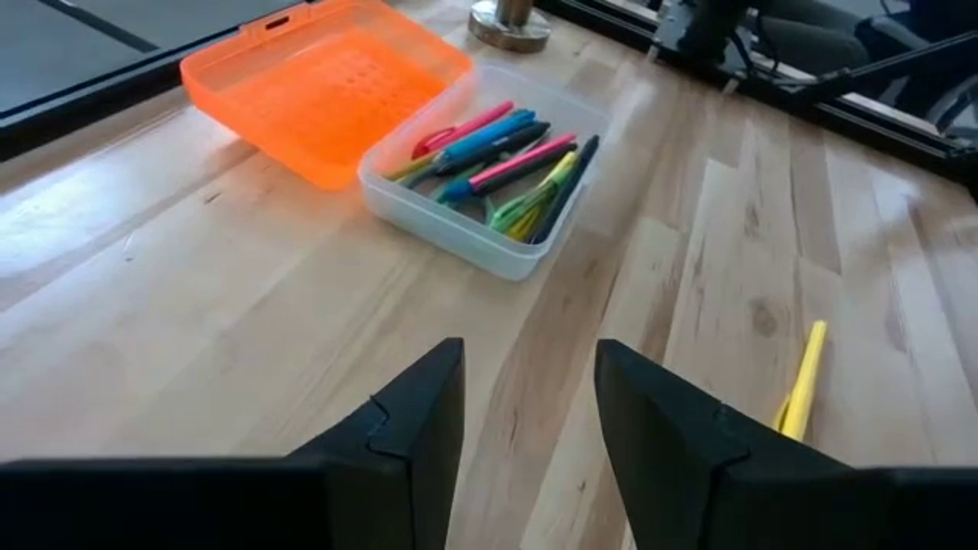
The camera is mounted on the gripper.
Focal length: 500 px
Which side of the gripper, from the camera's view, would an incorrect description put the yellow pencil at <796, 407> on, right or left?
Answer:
left
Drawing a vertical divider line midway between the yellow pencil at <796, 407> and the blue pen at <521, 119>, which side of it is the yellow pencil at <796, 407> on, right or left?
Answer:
right
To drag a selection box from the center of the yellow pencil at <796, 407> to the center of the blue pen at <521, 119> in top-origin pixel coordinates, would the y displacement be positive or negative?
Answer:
negative
